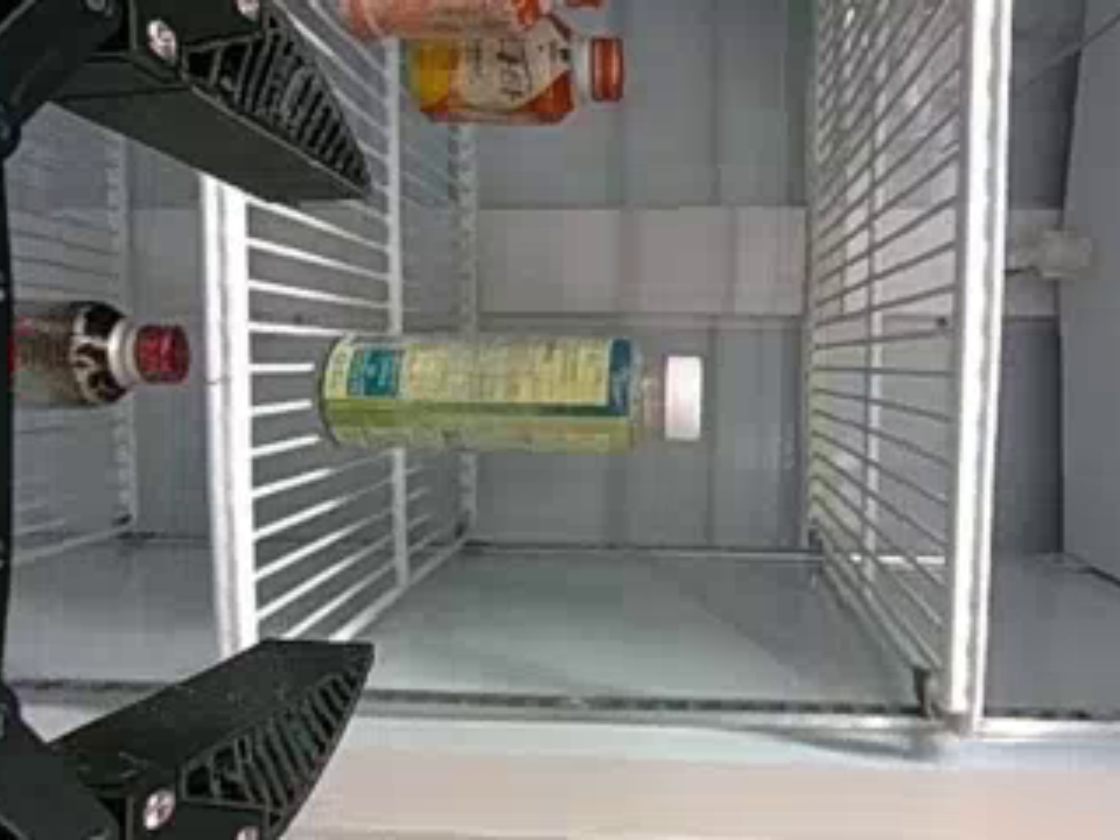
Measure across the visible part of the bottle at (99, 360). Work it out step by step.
Physical size ~ 6.0 cm
Endpoints: (99, 306), (99, 404)
Size in the image = 404 - 306 = 98 px
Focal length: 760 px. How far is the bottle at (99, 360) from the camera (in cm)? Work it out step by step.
Depth = focal length * physical size / size in the image = 760 * 6.0 / 98 = 46.5 cm
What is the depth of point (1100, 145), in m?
0.54
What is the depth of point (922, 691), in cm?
32.0
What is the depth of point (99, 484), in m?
0.63
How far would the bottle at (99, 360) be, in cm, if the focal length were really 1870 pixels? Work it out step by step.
Depth = focal length * physical size / size in the image = 1870 * 6.0 / 98 = 114.5 cm
